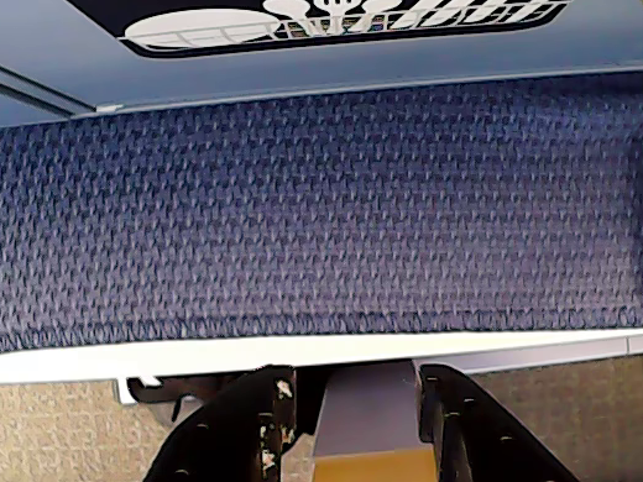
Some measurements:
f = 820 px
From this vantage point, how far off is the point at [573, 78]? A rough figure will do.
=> 32 centimetres
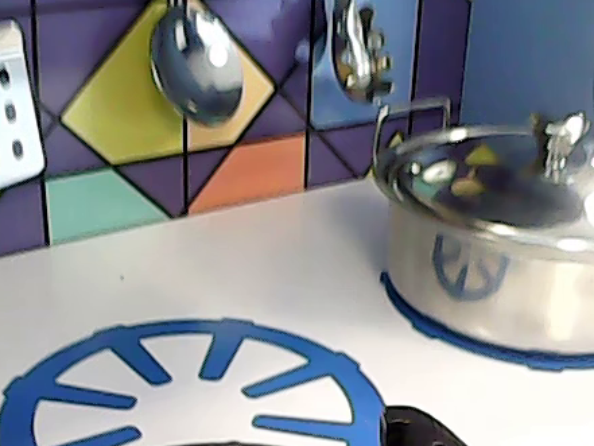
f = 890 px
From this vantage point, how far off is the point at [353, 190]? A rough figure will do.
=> 40 centimetres
